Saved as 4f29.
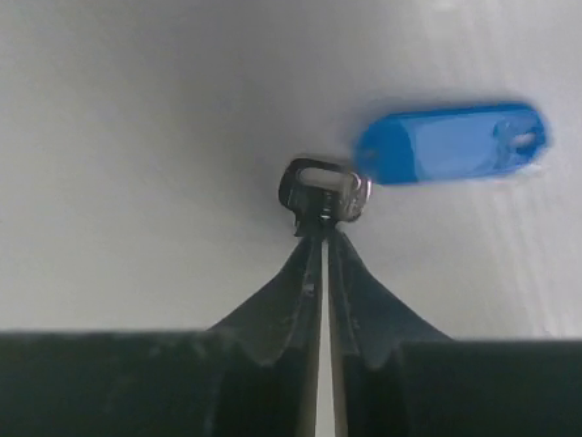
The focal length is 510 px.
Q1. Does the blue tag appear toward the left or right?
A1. right

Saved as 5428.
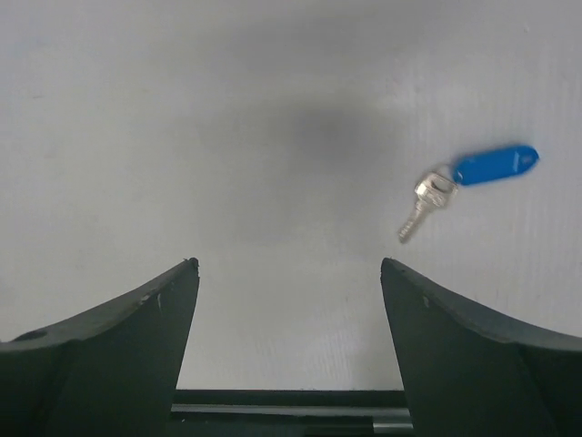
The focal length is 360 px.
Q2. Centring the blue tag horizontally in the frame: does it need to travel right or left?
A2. left

